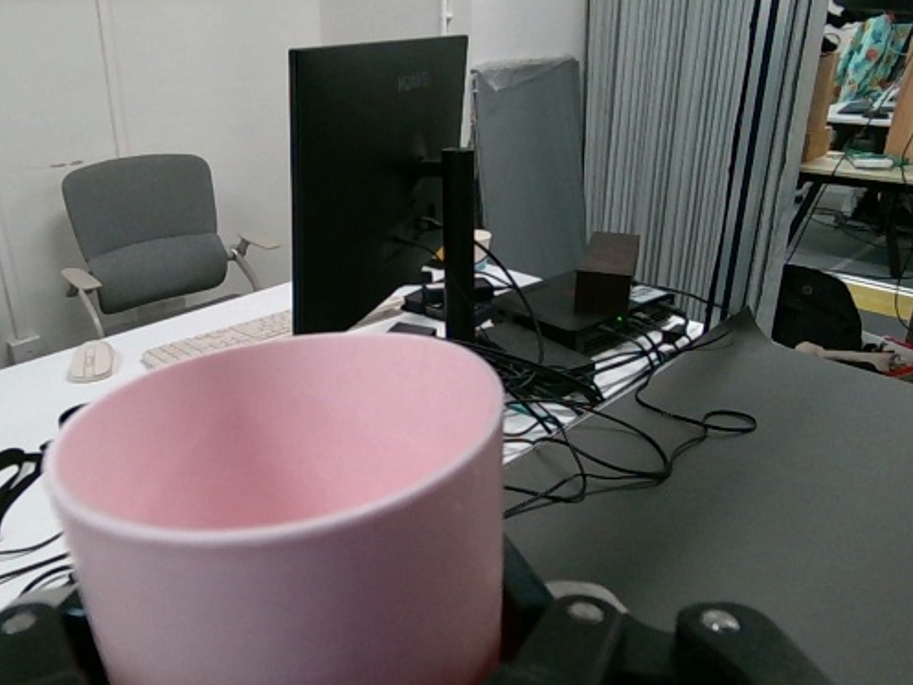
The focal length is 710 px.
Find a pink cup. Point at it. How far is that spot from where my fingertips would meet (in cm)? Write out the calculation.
Where the fingertips would meet: pixel (326, 567), depth ~ 16.4 cm
Pink cup: pixel (283, 539), depth ~ 8.6 cm
Forward = object depth - fingertip depth = 8.6 - 16.4 = -7.8 cm
Right of the fingertips ~ 0.0 cm
Down from the fingertips ~ -3.3 cm
Straight-line distance = sqrt(forward**2 + right**2 + down**2) = sqrt((-7.8)**2 + 0.0**2 + (-3.3)**2) = 8.5 cm
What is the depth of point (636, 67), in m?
2.293
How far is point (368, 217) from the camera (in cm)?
84.2
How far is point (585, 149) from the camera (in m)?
2.520
